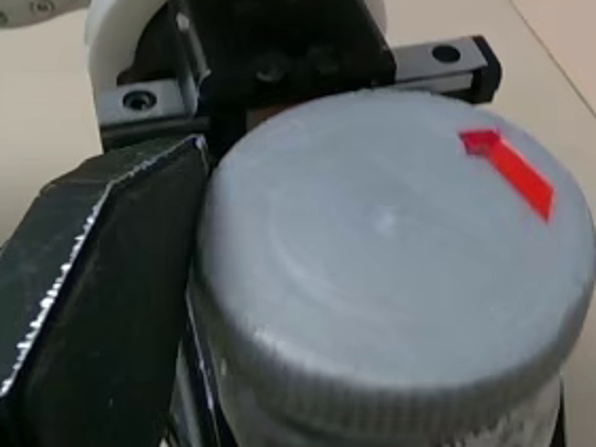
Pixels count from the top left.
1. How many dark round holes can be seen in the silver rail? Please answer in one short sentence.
Two dark round holes can be seen in the silver rail.
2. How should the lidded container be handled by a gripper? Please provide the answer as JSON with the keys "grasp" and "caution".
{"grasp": "Close the fingers evenly on opposite sides of the container and keep it upright.", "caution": "Avoid excessive force and do not twist the lid, as it may loosen."}
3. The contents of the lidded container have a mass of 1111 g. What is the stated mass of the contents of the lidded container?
1111 g.
4. How wide does the lid @ (x=395, y=234) measure? Give it in centimeters. Round it. Tell me briefly.
Roughly 4 centimeters.
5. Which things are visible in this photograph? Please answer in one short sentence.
A container with a grey lid bearing a red mark, a dark gripper finger, a silver rail with black fittings and a pale surface are visible.
